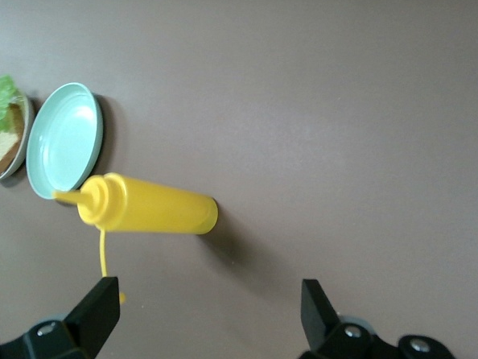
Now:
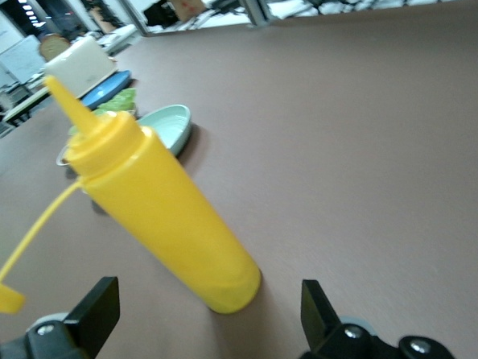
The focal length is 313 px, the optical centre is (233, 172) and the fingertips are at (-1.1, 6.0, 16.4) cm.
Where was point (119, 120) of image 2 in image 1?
[106, 188]
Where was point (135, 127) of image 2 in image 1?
[115, 185]
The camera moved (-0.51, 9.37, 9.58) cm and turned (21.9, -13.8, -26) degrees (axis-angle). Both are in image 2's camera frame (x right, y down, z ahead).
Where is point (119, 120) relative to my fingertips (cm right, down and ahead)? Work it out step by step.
In image 1: (106, 188)
Lens distortion: small
Without the rotation = (106, 188) rotated by (-21.9, 13.8, 26) degrees = (160, 264)
Disparity in y = 264 - 120 = 144 px
Pixels from centre = 264 - 172 = 92 px
Depth = (focal length * move down - pixels from centre * move ahead) / disparity = (313 * 9.37 - 92 * 9.58) / 144 = (2932.81 - 881.36) / 144 = 2051.45 / 144 = 14.2 cm
Right of the camera = (x - centre x) * depth / focal length = (119 - 233) * 14.2 / 313 = -5.2 cm
Down from the camera = (y - centre y) * depth / focal length = (120 - 172) * 14.2 / 313 = -2.4 cm
Offset = (right, down, depth) - fingertips = (-5.2, -2.4, 14.2) - (-1.1, 6.0, 16.4) = (-4.1, -8.4, -2.2) cm
Would the fingertips close on that exact spot? no
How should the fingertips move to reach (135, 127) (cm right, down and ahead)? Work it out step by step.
In image 1: (115, 185)
Lens distortion: small
Without the rotation = (115, 185) rotated by (-21.9, 13.8, 26) degrees = (168, 266)
Disparity in y = 266 - 127 = 139 px
Pixels from centre = 266 - 172 = 94 px
Depth = (focal length * move down - pixels from centre * move ahead) / disparity = (313 * 9.37 - 94 * 9.58) / 139 = (2932.81 - 900.52) / 139 = 2032.29 / 139 = 14.6 cm
Right of the camera = (x - centre x) * depth / focal length = (135 - 233) * 14.6 / 313 = -4.6 cm
Down from the camera = (y - centre y) * depth / focal length = (127 - 172) * 14.6 / 313 = -2.1 cm
Offset = (right, down, depth) - fingertips = (-4.6, -2.1, 14.6) - (-1.1, 6.0, 16.4) = (-3.5, -8.1, -1.8) cm
Would the fingertips close on that exact spot? no
